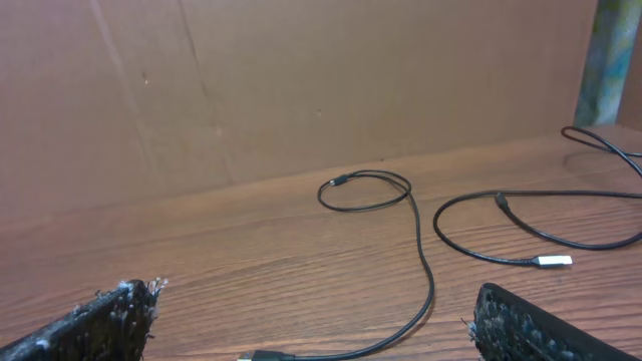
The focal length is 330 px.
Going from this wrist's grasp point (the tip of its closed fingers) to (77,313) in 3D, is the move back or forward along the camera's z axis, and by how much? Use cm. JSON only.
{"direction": "back", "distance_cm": 2.4}

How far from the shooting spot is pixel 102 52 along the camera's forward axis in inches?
21.55

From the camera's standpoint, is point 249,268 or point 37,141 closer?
point 249,268

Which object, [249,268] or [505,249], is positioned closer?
[505,249]

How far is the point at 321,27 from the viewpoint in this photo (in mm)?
535

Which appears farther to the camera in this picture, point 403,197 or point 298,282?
point 403,197

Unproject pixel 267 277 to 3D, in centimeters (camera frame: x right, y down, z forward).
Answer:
(-6.0, 11.5, 38.2)

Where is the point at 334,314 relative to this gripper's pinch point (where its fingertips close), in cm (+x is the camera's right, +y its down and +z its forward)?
(1.6, 9.7, 22.3)

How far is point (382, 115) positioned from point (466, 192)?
208 mm

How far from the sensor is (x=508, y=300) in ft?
0.261

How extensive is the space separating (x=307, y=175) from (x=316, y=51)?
22.3 cm

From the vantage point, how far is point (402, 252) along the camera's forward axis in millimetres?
382

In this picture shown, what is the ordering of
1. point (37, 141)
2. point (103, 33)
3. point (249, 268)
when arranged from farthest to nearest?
point (37, 141) > point (103, 33) > point (249, 268)

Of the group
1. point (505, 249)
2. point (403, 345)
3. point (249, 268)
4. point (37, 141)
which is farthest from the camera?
point (37, 141)

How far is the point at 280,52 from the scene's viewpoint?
55.2 centimetres

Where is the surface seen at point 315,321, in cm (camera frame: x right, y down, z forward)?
(-0.3, 13.8, 31.4)

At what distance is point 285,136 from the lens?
613mm

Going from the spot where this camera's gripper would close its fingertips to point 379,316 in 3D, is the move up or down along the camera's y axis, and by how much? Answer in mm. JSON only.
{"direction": "down", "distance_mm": 95}

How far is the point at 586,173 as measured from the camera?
464mm

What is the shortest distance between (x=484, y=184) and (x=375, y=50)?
0.915 feet

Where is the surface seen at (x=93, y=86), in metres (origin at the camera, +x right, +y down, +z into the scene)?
(-0.396, -0.163, 0.570)

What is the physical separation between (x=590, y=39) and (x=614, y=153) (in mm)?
204

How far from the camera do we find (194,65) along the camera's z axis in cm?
55.9

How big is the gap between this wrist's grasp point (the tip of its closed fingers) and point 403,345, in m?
0.223

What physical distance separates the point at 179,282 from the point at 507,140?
60.1 cm

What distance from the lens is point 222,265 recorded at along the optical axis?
41.7 cm
